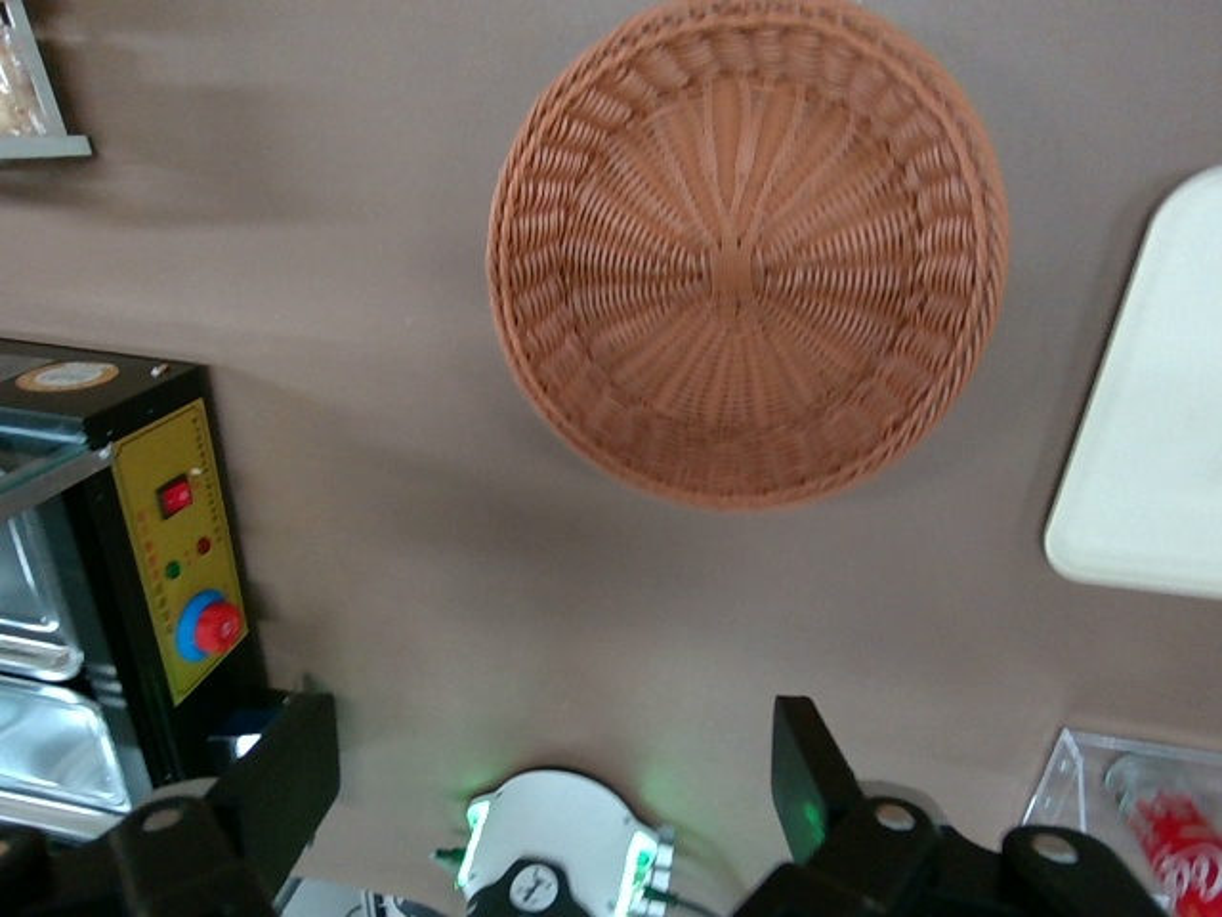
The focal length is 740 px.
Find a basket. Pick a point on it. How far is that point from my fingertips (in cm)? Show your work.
Where the fingertips would meet: at (561, 705), depth ~ 16.3 cm
Basket: at (747, 251), depth ~ 45.8 cm
Forward = object depth - fingertip depth = 45.8 - 16.3 = 29.5 cm
Right of the fingertips ~ 9.3 cm
Down from the fingertips ~ -18.7 cm
Straight-line distance = sqrt(forward**2 + right**2 + down**2) = sqrt(29.5**2 + 9.3**2 + (-18.7)**2) = 36.1 cm
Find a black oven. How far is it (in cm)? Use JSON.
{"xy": [115, 574], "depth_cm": 51.2}
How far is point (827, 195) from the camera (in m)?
0.434
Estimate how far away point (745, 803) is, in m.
0.678
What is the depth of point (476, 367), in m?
0.536
